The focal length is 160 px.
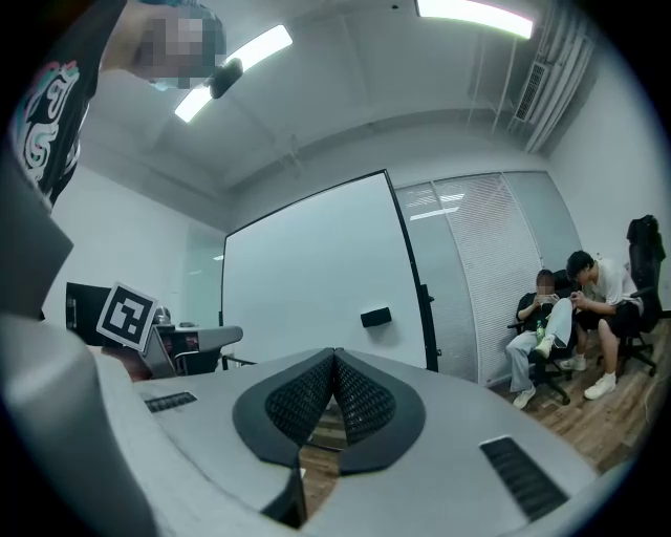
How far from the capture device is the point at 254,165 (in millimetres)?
2206

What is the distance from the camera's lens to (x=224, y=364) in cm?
83.6

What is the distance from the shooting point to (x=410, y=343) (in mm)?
514

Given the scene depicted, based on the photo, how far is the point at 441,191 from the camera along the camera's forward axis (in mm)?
1611

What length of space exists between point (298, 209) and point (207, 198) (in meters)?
2.465

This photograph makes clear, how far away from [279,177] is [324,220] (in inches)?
92.88

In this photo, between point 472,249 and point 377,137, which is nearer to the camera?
point 472,249

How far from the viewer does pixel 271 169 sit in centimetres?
234.4

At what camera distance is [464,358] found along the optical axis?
3.994ft

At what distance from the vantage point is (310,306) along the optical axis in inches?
27.24

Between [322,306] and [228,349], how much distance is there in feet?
2.642

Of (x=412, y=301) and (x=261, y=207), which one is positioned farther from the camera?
(x=261, y=207)

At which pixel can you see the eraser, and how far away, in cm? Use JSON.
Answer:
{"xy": [376, 316], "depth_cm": 54.9}

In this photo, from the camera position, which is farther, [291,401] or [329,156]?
[329,156]

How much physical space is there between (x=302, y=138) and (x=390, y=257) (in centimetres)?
242.4

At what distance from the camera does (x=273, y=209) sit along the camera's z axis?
2.322m

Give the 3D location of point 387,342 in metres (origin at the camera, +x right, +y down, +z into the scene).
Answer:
(0.193, 0.282, 0.545)

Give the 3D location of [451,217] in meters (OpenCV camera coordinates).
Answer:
(1.316, -0.565, 1.526)
